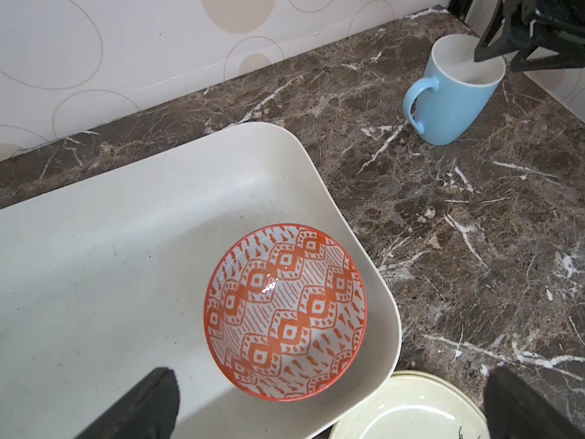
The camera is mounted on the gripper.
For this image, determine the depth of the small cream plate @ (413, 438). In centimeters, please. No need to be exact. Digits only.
26
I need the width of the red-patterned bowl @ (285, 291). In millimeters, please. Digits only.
116
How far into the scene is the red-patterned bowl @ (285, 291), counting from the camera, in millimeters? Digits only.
278
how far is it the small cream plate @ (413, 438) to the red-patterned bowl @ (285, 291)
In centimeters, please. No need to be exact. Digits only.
16
